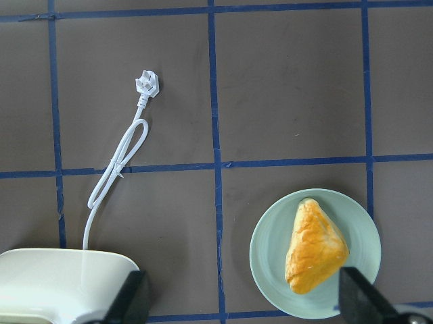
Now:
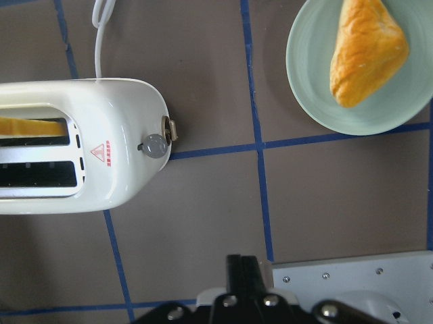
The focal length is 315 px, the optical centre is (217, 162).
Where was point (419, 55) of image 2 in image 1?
[357, 253]
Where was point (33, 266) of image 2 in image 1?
out of view
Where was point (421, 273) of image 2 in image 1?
out of view
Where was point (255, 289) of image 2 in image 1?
on the gripper
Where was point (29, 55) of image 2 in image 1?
[24, 219]
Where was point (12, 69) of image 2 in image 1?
[5, 230]
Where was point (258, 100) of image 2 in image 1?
[225, 277]
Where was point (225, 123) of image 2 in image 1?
[194, 293]
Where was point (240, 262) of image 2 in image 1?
on the gripper
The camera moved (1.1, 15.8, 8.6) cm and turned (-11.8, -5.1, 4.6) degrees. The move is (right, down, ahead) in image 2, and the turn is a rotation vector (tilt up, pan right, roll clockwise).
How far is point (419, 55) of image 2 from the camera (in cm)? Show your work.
Same point in image 1: (357, 253)
Lens distortion: small
With the camera's turn undone = (357, 253) rotated by (11.8, 5.1, -4.6) degrees = (391, 176)
Shift in y = 176 − 55 = 121 px
Pixels from centre = 176 − 162 = 14 px
Depth = (focal length × move down − pixels from centre × move ahead) ÷ shift = (315 × 15.8 − 14 × 8.6) ÷ 121 = (4977 − 120.4) ÷ 121 = 4856.6 ÷ 121 = 40.1 cm
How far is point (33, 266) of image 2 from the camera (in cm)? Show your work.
Same point in image 1: out of view, so can't triangulate
Depth ≈ 52.7 cm
